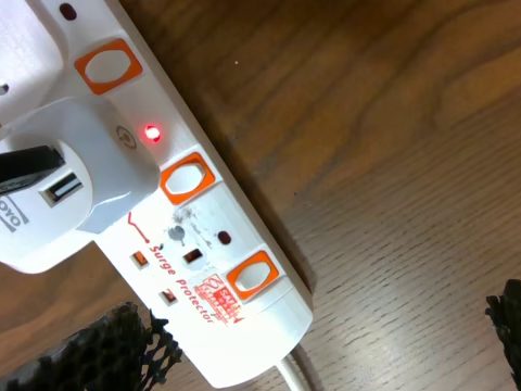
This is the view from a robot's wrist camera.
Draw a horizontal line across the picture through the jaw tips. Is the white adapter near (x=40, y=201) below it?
no
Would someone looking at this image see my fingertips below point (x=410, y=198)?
yes
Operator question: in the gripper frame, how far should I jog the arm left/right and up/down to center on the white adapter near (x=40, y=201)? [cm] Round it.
9 left and 2 up
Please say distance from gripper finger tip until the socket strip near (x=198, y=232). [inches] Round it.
3
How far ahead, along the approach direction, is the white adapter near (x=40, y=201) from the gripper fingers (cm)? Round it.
3
